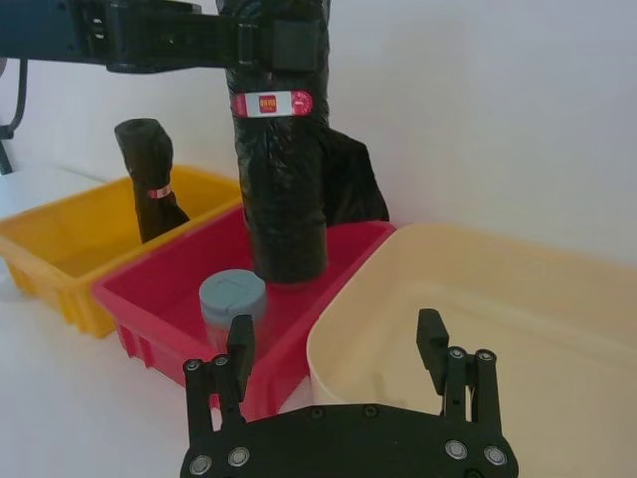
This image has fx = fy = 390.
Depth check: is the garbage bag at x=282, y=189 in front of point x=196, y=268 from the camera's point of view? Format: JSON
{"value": true}
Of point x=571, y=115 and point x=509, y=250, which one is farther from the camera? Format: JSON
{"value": "point x=509, y=250"}
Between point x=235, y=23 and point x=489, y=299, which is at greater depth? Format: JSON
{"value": "point x=489, y=299"}
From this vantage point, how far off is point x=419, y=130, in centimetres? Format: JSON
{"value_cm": 39.3}
